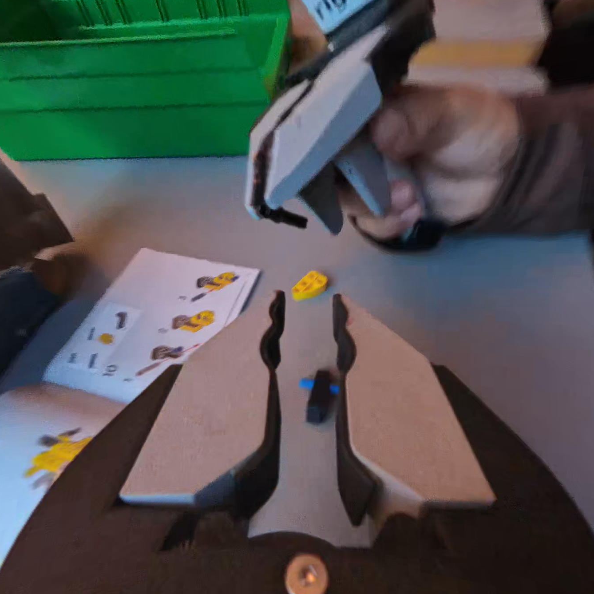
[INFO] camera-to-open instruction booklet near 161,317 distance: 25.3 cm
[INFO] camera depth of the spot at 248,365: 9.3 cm
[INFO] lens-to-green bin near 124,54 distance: 30.2 cm
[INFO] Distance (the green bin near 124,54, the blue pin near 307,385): 29.1 cm
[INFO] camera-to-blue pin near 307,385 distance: 20.7 cm
